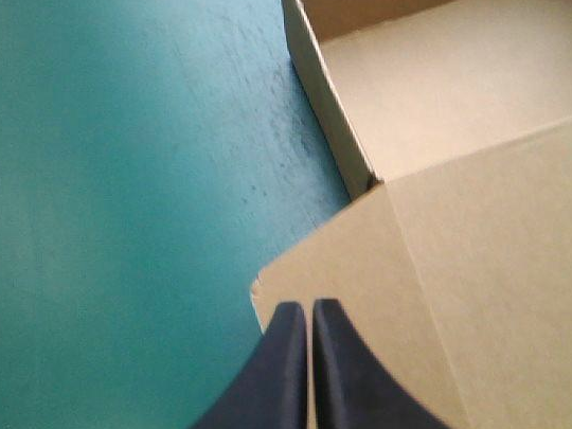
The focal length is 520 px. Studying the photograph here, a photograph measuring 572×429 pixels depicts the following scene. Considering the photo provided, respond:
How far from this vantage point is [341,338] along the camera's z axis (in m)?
0.097

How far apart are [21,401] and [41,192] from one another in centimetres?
15.2

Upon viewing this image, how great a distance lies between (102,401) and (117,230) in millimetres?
119

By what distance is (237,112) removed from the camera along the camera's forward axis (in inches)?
16.66

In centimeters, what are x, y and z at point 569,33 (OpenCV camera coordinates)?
(23.2, -14.9, 42.3)

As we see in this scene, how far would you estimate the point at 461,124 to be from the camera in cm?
40.1

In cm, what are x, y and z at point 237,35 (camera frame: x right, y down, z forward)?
(-4.2, -15.5, 45.3)

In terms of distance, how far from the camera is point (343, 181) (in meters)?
0.394

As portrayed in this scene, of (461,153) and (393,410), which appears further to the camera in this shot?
(461,153)

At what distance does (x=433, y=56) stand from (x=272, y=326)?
379 mm

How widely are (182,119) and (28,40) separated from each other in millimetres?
169

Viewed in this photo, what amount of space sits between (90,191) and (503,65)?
34.1 cm

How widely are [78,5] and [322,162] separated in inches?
10.82

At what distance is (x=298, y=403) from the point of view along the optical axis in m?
0.084

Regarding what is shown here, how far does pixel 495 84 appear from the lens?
1.351 ft

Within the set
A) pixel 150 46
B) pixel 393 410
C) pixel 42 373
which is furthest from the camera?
pixel 150 46

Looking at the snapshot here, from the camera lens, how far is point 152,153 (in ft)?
1.367

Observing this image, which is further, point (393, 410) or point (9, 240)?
point (9, 240)

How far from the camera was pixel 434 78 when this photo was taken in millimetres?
419

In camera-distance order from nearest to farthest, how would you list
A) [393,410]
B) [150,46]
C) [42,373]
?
[393,410] → [42,373] → [150,46]

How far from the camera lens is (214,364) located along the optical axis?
352 mm

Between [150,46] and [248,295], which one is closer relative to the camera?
[248,295]

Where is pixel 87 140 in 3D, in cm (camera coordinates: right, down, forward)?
(-15.9, -6.0, 42.6)
